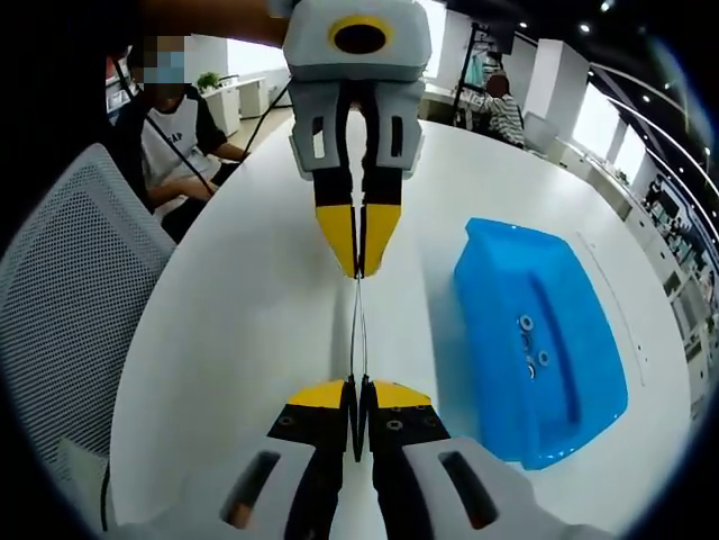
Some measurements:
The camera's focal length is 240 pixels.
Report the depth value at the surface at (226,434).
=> 99 millimetres
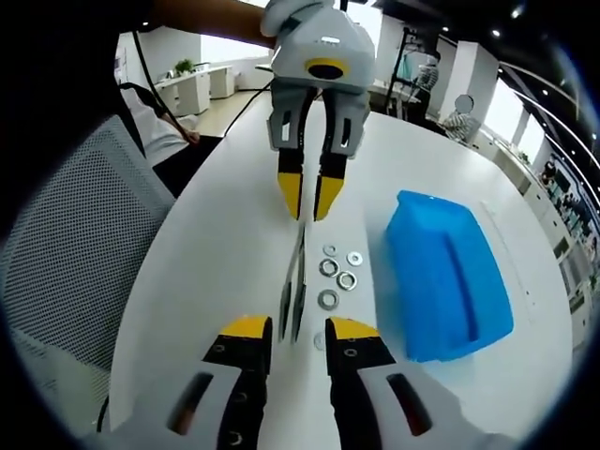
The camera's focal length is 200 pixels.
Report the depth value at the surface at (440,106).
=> 2663 millimetres
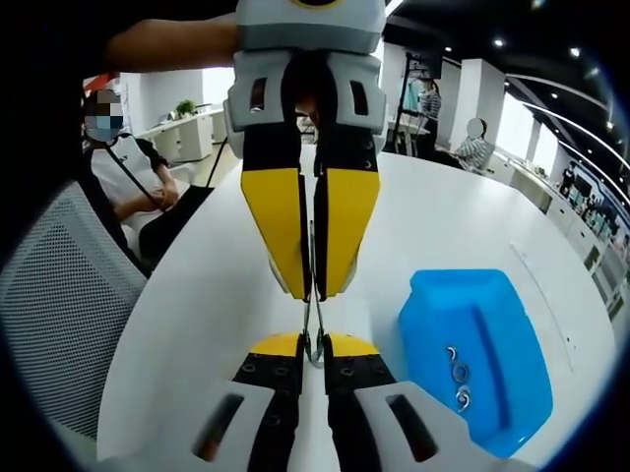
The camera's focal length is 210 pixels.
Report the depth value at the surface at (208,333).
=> 147 millimetres
